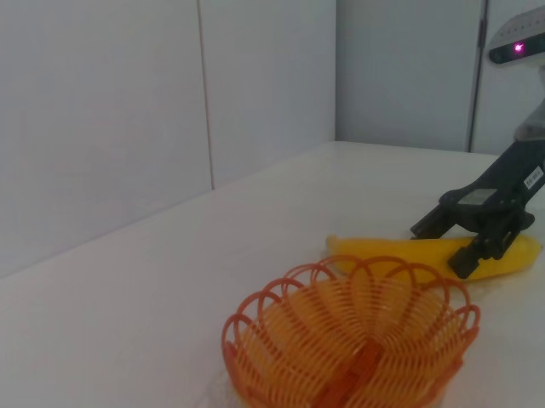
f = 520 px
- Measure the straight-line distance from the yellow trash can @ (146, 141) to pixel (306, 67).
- can't see any yellow trash can
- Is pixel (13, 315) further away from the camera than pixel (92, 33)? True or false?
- false
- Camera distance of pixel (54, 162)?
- 53.6cm
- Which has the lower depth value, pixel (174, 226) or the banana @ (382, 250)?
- the banana @ (382, 250)
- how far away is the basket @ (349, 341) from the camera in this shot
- 36.0cm
